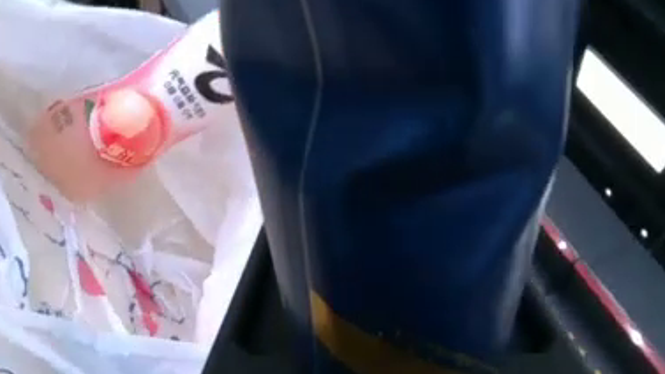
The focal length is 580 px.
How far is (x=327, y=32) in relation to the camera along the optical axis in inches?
2.01

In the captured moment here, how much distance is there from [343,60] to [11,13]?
0.332 m

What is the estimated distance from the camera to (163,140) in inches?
15.52

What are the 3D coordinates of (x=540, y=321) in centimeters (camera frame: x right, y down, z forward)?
(3.1, 2.0, 8.5)

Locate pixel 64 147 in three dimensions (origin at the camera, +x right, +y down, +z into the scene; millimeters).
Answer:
(-174, -25, 374)

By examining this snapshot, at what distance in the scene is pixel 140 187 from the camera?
0.463 m

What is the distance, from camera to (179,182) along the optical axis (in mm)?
491

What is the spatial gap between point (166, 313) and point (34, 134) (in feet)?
0.509

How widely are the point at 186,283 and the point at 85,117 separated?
15.6cm

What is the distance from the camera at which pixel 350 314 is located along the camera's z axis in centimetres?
6.3

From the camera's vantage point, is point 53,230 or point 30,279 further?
point 53,230

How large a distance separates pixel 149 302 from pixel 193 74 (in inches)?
6.51

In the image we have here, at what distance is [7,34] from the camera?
0.328 m

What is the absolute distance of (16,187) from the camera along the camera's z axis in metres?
0.337

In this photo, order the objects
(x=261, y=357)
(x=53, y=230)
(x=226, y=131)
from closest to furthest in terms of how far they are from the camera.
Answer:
(x=261, y=357)
(x=53, y=230)
(x=226, y=131)

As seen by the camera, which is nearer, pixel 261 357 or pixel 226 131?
pixel 261 357

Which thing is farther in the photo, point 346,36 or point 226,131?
point 226,131

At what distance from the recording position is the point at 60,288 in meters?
0.307

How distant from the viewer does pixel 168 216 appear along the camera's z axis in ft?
1.600

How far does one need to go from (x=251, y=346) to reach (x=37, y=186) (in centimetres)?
33.0

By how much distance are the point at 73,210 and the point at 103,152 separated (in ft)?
0.151

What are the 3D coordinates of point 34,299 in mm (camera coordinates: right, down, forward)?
(-144, 54, 275)

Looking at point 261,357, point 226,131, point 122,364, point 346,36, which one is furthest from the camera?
point 226,131
